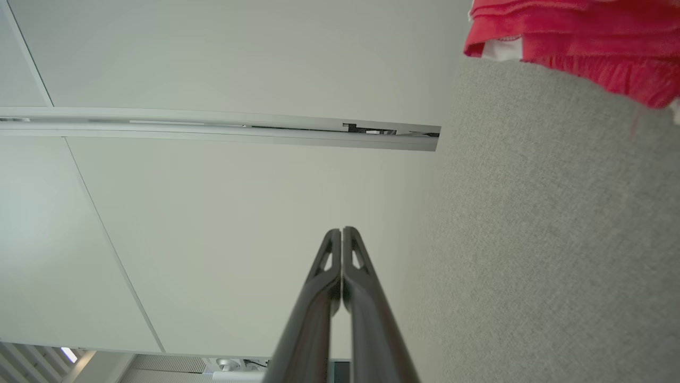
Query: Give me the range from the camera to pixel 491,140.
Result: 23.5 centimeters
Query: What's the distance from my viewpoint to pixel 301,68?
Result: 57.2 centimeters
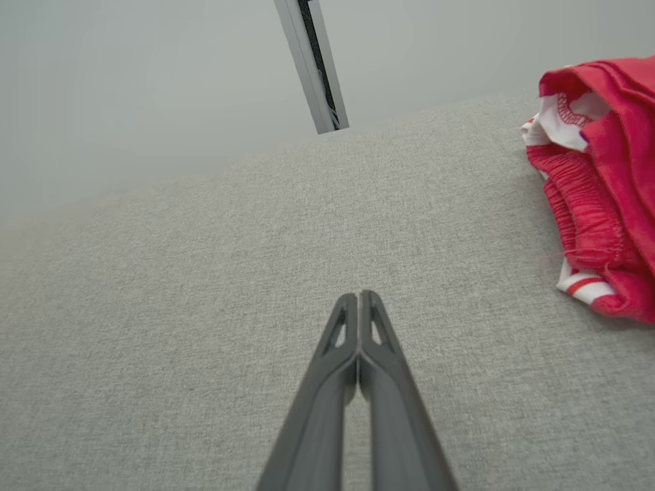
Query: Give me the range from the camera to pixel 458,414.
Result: 12.3 centimeters
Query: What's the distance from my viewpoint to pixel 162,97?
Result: 67.3 centimeters
